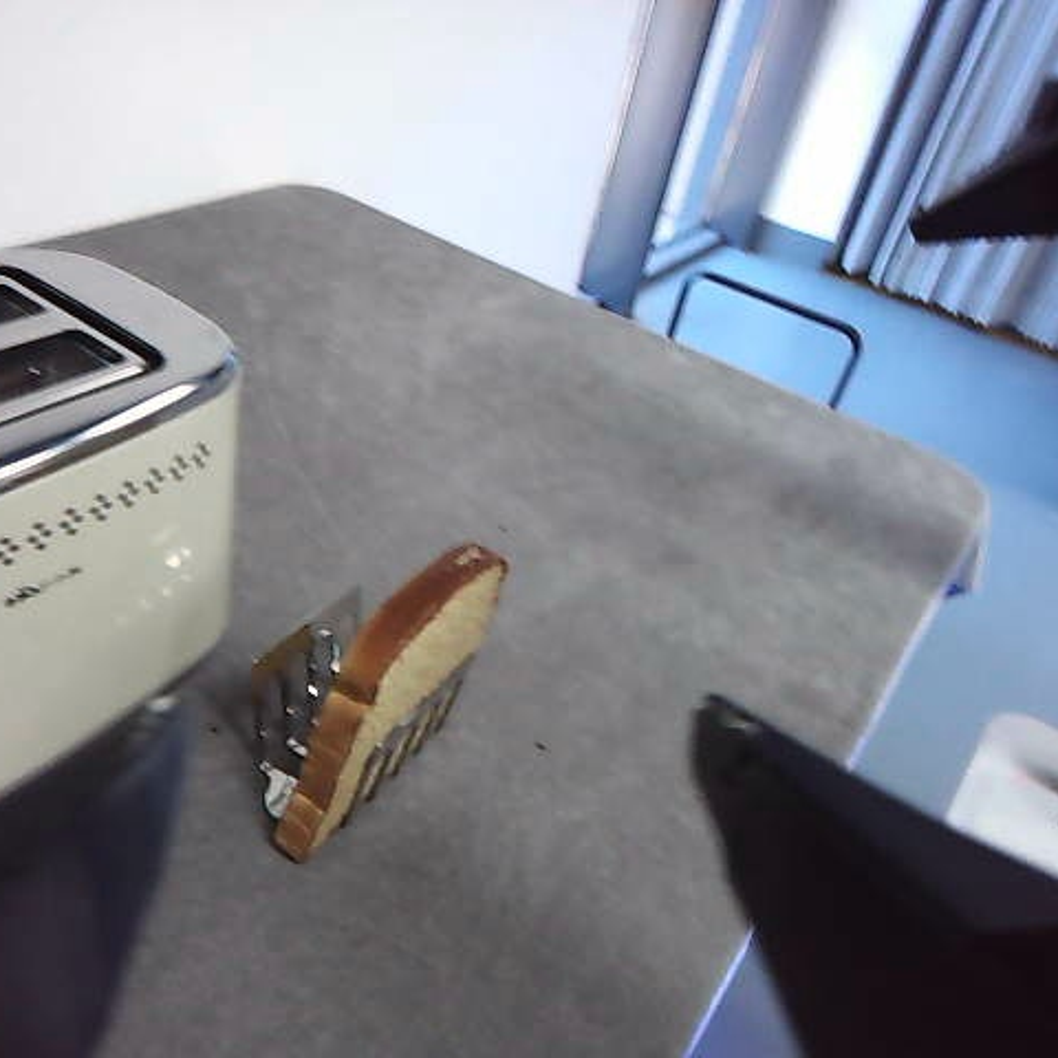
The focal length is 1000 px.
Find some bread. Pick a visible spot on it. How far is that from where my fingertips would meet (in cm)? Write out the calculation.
Where the fingertips would meet: at (452, 770), depth ~ 12.3 cm
Bread: at (395, 684), depth ~ 39.9 cm
Ahead = object depth - fingertip depth = 39.9 - 12.3 = 27.6 cm
Right of the fingertips ~ -2.0 cm
Down from the fingertips ~ 3.2 cm
Total distance = sqrt(ahead**2 + right**2 + down**2) = sqrt(27.6**2 + (-2.0)**2 + 3.2**2) = 27.9 cm
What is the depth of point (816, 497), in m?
0.76
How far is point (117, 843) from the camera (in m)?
0.11
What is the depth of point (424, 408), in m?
0.77
